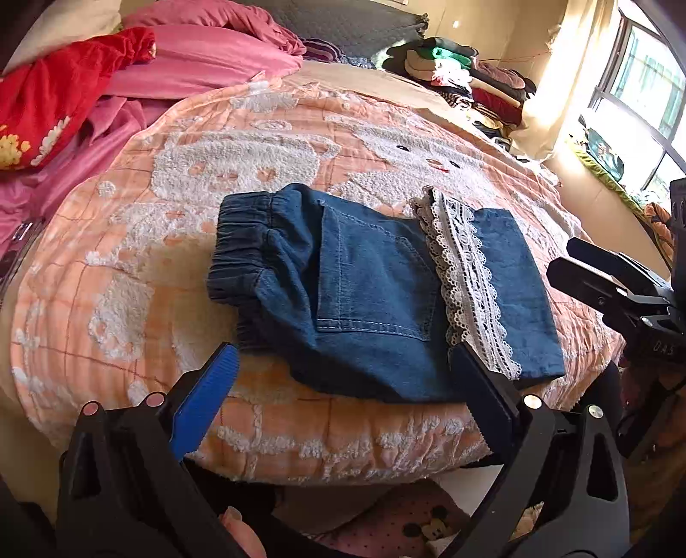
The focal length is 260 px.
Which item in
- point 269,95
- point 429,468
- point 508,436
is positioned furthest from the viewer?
point 269,95

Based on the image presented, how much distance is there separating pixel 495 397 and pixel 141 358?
204 mm

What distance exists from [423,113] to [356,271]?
76.7cm

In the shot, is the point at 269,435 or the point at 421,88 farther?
the point at 421,88

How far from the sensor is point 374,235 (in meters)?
0.218

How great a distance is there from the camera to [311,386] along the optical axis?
0.163 meters

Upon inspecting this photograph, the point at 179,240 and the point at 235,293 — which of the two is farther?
the point at 179,240

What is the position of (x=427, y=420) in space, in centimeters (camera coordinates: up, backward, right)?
(-11.3, -17.5, 6.6)

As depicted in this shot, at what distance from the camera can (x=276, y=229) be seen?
161mm

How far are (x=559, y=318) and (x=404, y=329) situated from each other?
25.8 cm

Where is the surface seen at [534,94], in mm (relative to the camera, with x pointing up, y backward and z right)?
(1445, -1320, 1550)

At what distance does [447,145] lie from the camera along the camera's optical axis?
51.4cm

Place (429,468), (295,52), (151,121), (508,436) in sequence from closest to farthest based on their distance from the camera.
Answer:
1. (508,436)
2. (429,468)
3. (151,121)
4. (295,52)

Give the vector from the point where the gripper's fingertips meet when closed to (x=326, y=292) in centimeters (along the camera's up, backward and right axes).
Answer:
(2.4, -2.7, -0.9)

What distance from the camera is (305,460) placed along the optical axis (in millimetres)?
148

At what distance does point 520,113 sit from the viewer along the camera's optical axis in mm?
1384

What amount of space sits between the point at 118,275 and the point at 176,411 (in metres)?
0.173

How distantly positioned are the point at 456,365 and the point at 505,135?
2.089 meters

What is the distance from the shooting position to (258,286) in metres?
0.138

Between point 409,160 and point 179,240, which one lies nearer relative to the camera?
point 179,240

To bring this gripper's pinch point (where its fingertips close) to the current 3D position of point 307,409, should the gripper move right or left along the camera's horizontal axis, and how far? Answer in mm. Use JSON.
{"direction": "left", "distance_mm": 23}

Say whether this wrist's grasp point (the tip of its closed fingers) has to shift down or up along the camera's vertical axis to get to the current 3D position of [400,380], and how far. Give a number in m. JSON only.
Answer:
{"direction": "down", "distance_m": 0.031}

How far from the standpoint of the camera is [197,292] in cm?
17.3

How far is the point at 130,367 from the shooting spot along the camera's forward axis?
132 millimetres

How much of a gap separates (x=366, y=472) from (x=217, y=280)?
0.178 meters

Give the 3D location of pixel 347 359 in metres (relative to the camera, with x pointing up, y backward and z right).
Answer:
(-0.047, -0.141, 0.003)

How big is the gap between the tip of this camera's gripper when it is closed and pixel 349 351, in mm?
15
